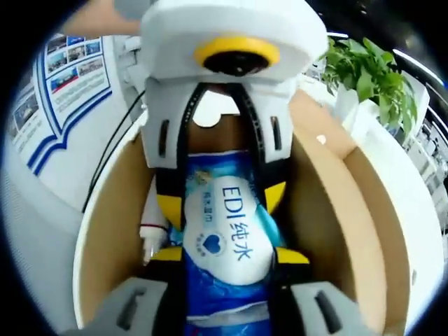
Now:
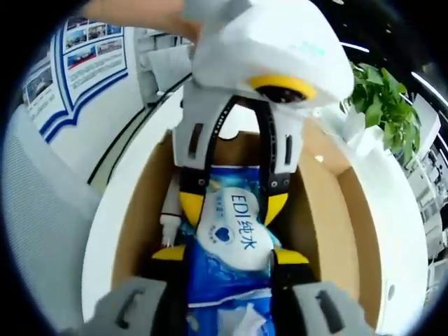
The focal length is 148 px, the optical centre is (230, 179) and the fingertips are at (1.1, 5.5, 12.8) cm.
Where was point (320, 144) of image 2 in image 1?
[318, 122]
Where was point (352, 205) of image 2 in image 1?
[365, 188]
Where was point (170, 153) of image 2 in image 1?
[143, 154]
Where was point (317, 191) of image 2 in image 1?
[328, 174]
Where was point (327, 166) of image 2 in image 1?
[331, 148]
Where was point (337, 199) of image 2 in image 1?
[350, 183]
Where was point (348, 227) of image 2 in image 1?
[367, 213]
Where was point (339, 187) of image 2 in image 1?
[348, 171]
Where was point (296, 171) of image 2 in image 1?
[291, 155]
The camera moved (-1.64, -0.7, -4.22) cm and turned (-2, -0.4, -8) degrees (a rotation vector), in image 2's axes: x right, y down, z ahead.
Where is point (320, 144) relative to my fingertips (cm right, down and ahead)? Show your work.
Same point in image 1: (318, 122)
Lens distortion: too large to triangulate
Depth ≈ 18.0 cm
Right of the camera ≈ 12.8 cm
Down from the camera ≈ -5.1 cm
Offset = (right, down, depth) − fingertips = (12.8, -5.1, 18.0) − (1.1, 5.5, 12.8) = (11.7, -10.6, 5.2) cm
Between the fingers? no
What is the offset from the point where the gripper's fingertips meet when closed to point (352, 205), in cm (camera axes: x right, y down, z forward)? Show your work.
Same point in image 1: (365, 188)
Lens distortion: too large to triangulate
Depth ≈ 18.5 cm
Right of the camera ≈ 20.6 cm
Down from the camera ≈ 4.3 cm
Offset = (right, down, depth) − fingertips = (20.6, 4.3, 18.5) − (1.1, 5.5, 12.8) = (19.5, -1.2, 5.7) cm
Between the fingers? no
